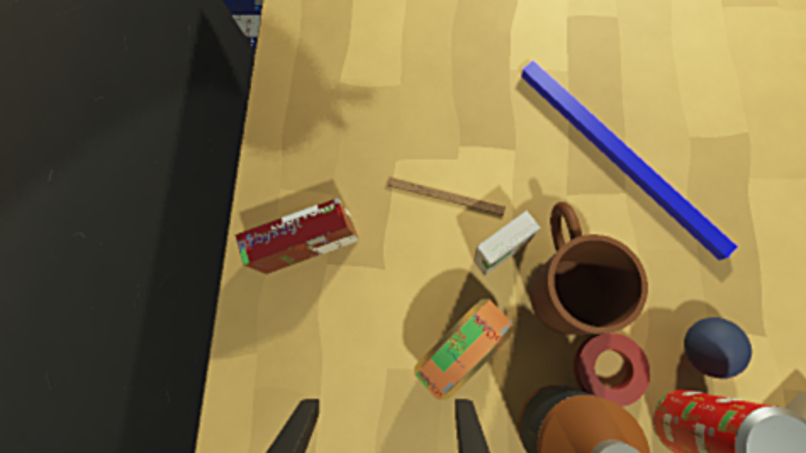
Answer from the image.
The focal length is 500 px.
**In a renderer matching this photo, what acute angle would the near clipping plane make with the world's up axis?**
Roughly 76 degrees.

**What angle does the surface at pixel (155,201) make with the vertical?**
Roughly 0 degrees.

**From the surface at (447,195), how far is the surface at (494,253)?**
Roughly 10 centimetres.

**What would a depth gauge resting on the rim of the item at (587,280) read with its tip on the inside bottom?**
Roughly 9 centimetres.

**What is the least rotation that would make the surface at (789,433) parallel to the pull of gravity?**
Roughly 90 degrees.

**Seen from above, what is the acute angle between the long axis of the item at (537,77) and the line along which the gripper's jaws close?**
Roughly 48 degrees.

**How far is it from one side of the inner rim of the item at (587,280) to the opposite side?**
Roughly 6 centimetres.

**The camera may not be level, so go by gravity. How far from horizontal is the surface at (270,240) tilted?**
Roughly 0 degrees.

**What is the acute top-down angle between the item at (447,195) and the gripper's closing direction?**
Roughly 15 degrees.

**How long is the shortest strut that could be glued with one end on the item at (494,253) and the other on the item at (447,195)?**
Roughly 2 centimetres.

